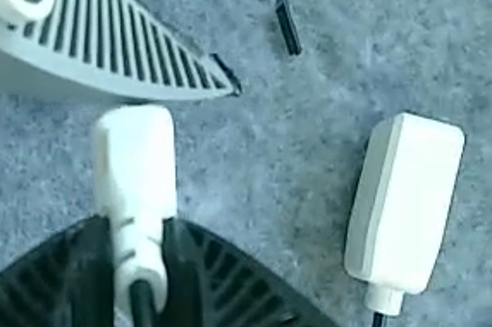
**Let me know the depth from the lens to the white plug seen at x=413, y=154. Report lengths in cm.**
22.0 cm.

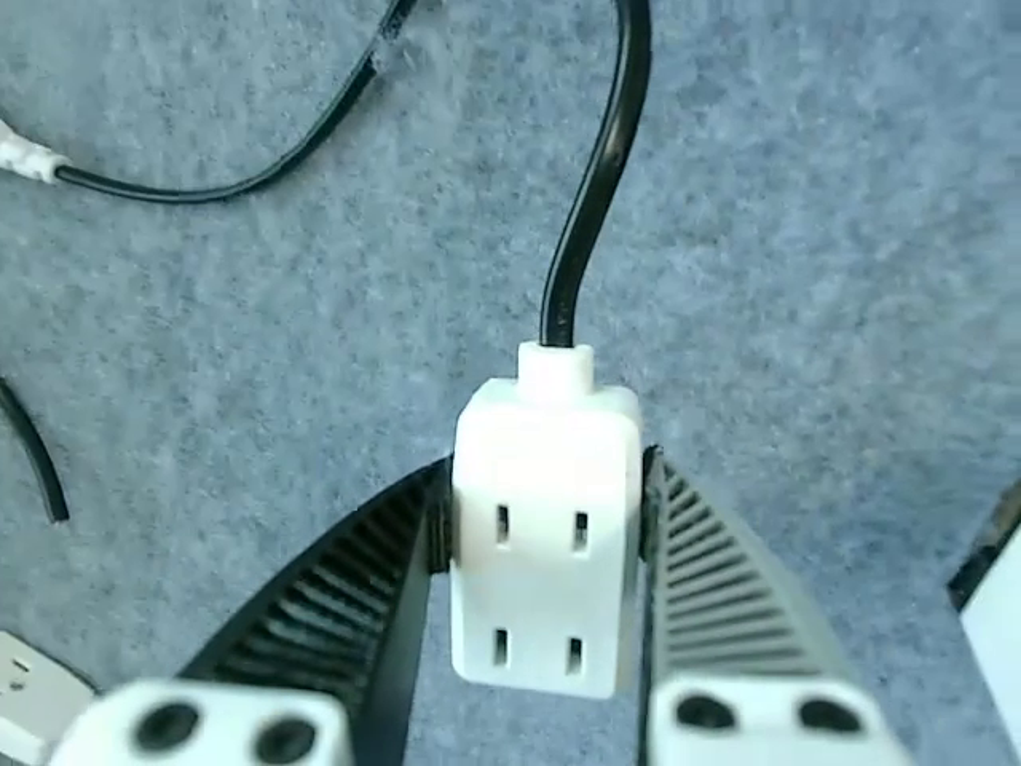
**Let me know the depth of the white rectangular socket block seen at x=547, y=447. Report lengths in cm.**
12.4 cm.

